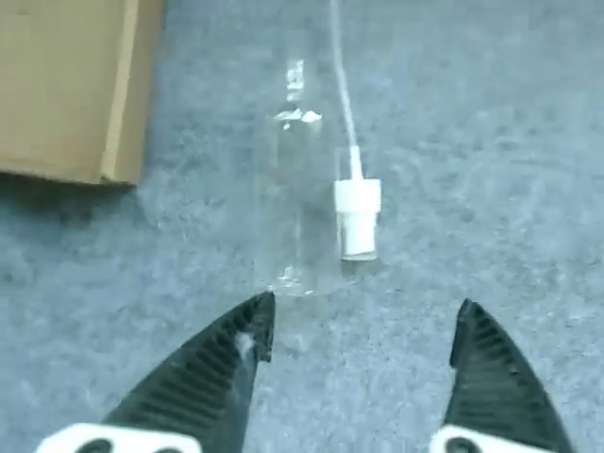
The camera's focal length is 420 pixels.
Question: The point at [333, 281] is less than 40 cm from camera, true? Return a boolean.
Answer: true

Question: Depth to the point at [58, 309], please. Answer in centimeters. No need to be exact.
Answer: 22 cm

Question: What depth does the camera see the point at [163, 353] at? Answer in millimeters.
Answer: 223 mm

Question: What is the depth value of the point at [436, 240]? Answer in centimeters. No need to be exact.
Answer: 23 cm

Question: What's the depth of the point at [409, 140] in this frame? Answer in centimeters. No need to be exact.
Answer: 23 cm

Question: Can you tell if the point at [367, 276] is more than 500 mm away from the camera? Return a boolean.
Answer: false

